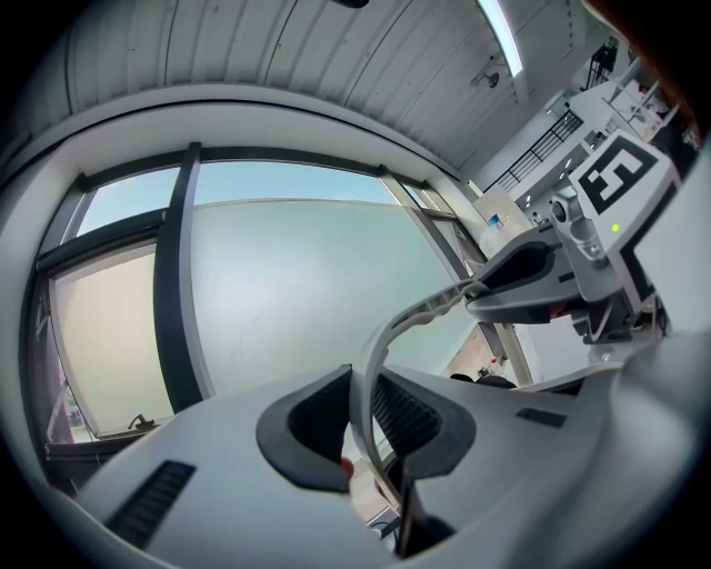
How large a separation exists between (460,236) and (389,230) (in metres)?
1.331

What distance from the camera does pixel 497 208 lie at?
158.5cm

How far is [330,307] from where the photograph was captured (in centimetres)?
69.7

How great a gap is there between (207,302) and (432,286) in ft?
4.065

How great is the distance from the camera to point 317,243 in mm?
830

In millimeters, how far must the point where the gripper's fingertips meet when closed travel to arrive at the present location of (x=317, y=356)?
535

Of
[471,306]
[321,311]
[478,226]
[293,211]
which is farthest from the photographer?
[478,226]

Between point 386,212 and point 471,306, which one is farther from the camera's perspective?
point 386,212

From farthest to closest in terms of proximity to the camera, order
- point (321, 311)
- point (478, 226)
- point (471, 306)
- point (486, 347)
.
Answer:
point (478, 226), point (486, 347), point (321, 311), point (471, 306)

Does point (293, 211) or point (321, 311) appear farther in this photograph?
point (293, 211)

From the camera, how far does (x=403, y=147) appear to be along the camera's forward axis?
5.219 ft

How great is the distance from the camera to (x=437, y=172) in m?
2.043

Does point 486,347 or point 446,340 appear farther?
point 486,347

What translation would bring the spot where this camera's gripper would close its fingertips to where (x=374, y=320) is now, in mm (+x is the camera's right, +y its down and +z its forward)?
(79, 122, 653)

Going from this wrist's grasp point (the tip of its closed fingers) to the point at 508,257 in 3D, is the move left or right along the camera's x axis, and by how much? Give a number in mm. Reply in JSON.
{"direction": "right", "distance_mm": 140}

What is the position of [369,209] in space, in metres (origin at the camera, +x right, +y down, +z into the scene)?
(0.101, -0.560, 1.218)

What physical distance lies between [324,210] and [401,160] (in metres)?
1.394

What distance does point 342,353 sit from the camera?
62.1cm

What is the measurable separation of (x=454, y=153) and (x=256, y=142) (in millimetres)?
3041

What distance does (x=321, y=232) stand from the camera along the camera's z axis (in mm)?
881

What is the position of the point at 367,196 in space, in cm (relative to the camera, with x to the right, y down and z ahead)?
(9.5, -75.3, 136.0)

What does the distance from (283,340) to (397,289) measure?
0.639m

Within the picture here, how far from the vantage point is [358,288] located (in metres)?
0.810

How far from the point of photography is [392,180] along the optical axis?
1.549 meters

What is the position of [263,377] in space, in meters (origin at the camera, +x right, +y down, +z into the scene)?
(-0.301, 0.309, 0.465)

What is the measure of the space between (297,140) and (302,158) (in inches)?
5.92

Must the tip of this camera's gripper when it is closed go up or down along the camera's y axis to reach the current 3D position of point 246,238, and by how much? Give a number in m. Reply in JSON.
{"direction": "up", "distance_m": 0.254}
